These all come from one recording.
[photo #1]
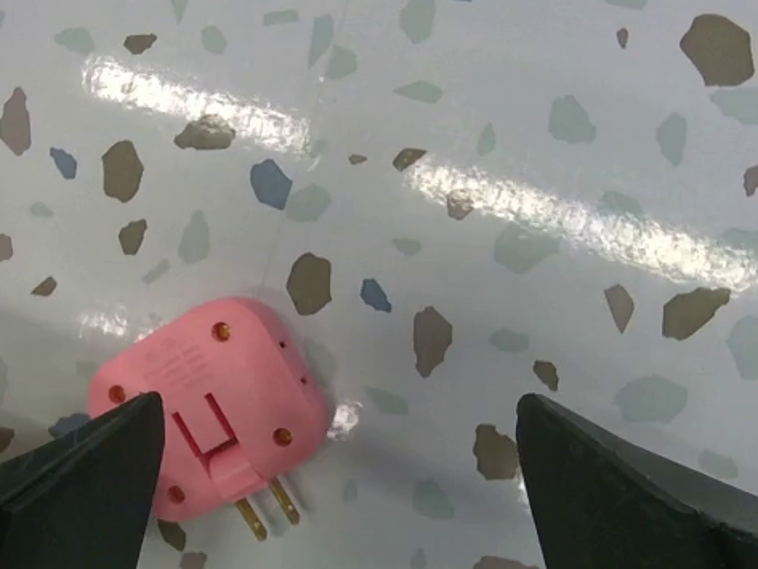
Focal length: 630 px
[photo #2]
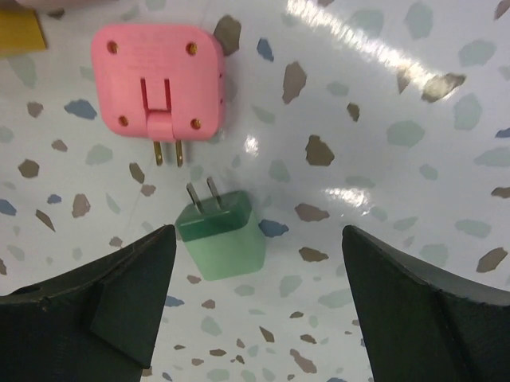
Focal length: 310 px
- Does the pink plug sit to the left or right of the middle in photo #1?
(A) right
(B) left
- B
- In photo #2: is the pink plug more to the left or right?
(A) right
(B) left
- B
